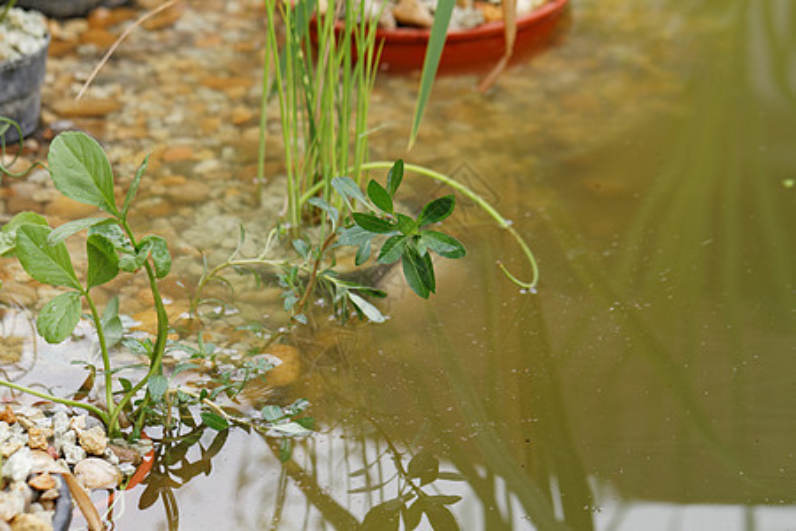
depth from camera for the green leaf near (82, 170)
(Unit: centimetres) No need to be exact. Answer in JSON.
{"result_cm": 82}
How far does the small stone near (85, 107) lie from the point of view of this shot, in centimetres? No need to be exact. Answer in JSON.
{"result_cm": 123}
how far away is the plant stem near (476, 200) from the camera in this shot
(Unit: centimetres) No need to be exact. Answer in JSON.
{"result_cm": 108}
